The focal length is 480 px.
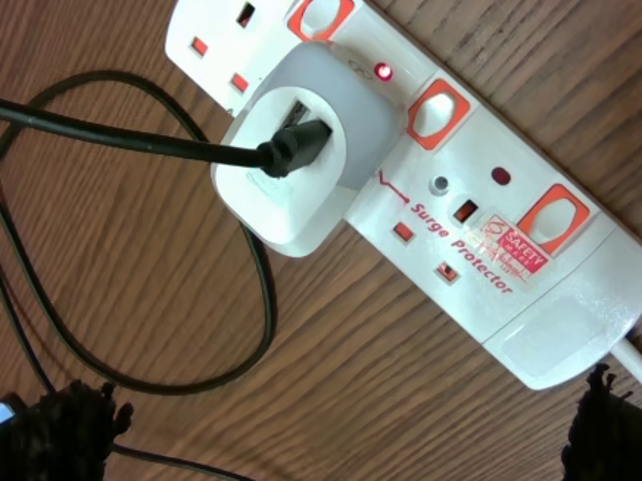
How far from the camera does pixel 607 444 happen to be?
0.081 m

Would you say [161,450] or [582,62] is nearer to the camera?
[582,62]

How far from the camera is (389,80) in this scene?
16.4cm

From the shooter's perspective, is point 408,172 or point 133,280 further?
point 133,280

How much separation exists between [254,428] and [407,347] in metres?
0.115

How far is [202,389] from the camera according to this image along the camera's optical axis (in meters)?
0.284

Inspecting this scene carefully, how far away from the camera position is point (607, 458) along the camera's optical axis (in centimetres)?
8.1

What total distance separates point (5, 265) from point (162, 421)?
0.147m

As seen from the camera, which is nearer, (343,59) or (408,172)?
(343,59)

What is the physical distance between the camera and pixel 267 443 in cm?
28.1

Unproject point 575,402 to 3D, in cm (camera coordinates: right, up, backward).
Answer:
(10.9, -7.0, -20.0)

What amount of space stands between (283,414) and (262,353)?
0.040 metres

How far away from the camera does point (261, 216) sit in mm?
162

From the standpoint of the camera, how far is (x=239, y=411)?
11.09 inches

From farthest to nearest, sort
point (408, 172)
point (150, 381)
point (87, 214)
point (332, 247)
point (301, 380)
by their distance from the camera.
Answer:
point (150, 381) → point (87, 214) → point (301, 380) → point (332, 247) → point (408, 172)

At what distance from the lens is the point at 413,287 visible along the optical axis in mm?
213

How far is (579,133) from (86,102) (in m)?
0.236

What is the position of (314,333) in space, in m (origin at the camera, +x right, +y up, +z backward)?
(-0.003, -0.047, -0.243)

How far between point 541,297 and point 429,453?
116mm

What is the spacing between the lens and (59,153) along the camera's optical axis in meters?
0.274

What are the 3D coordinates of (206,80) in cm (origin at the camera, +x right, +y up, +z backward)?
(-4.5, 6.4, -19.2)

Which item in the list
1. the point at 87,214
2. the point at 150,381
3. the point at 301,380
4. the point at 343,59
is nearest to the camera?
the point at 343,59

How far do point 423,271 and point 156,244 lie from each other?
0.508ft
